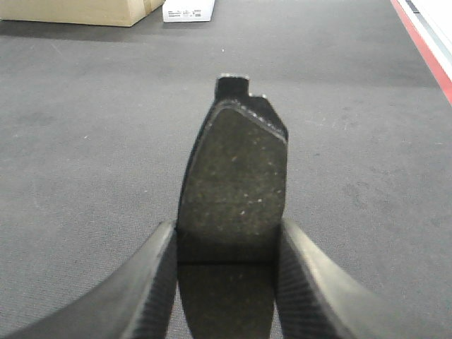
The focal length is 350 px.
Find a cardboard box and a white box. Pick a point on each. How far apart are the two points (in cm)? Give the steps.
Cardboard box: at (90, 12), depth: about 101.4 cm
White box: at (178, 10), depth: about 101.9 cm
Offset in the image plane: about 25.3 cm
Depth offset = 101.9 - 101.4 = 0.5 cm
Straight-line distance = sqrt(offset in the image plane^2 + depth offset^2) = sqrt(25.3^2 + 0.5^2) = 25.3 cm
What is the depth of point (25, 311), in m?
0.348
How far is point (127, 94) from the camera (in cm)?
69.4
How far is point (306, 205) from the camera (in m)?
0.442
